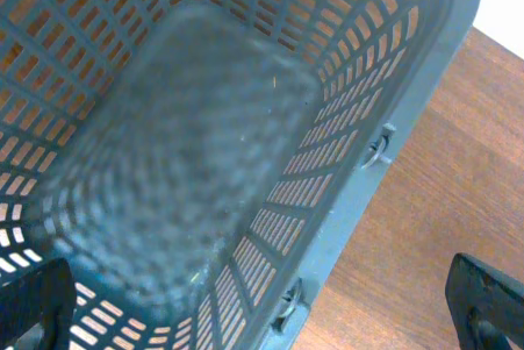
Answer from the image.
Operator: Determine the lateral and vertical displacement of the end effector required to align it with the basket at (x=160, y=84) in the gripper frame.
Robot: Left by 0.132 m; down by 0.071 m.
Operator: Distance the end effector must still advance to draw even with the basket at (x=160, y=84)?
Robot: 0.395 m.
